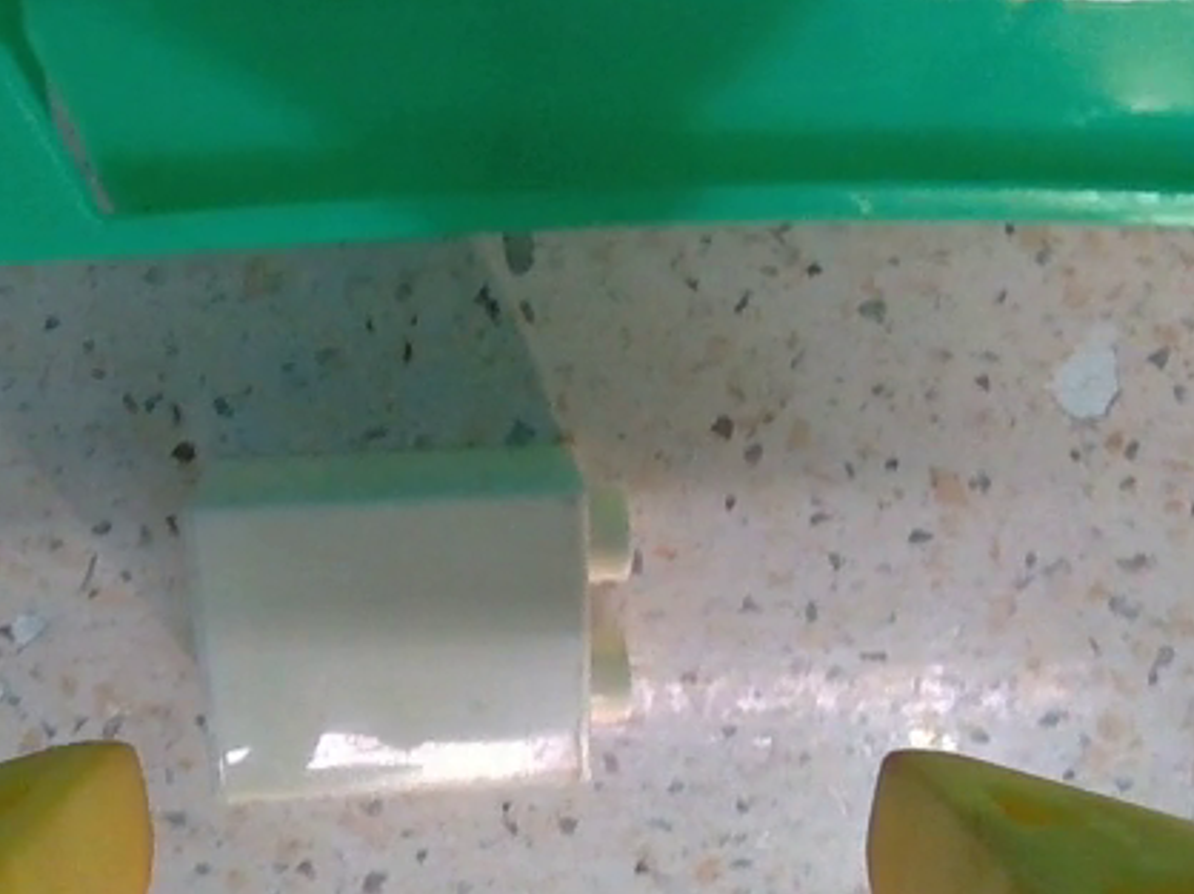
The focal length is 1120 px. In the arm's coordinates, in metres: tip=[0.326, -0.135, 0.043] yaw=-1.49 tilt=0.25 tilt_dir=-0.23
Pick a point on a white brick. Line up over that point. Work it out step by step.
White brick: at (398, 632)
Where the gripper would land: (494, 705)
Error right in the picture ≈ -0.009 m
Error up in the picture ≈ 0.008 m
Picture right, in the arm's axes = (cos(yaw), sin(yaw)) = (cos(-1.49), sin(-1.49)) = (0.081, -0.997)
Picture up, in the arm's axes = (-sin(yaw), cos(yaw)) = (0.997, 0.081)
Move = error right · picture right + error up · picture up = -0.009 · (0.081, -0.997) + 0.008 · (0.997, 0.081) = (0.007, 0.010) m
Target = tip + move = (0.326, -0.135) + (0.007, 0.010) = (0.333, -0.125) m
Length of the move = √(0.007² + 0.010²) = 0.012 m
Already lined up (within 0.02 m)? 0.012 < 0.02, so yes
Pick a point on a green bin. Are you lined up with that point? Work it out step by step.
Green bin: at (578, 4)
Where the gripper would land: (494, 705)
Error right in the picture ≈ 0.003 m
Error up in the picture ≈ 0.062 m
Picture right, in the arm's axes = (cos(yaw), sin(yaw)) = (cos(-1.49), sin(-1.49)) = (0.081, -0.997)
Picture up, in the arm's axes = (-sin(yaw), cos(yaw)) = (0.997, 0.081)
Move = error right · picture right + error up · picture up = 0.003 · (0.081, -0.997) + 0.062 · (0.997, 0.081) = (0.062, 0.002) m
Target = tip + move = (0.326, -0.135) + (0.062, 0.002) = (0.388, -0.133) m
Length of the move = √(0.062² + 0.002²) = 0.062 m
Lined up (within 0.02 m)? 0.062 ≥ 0.02, so no
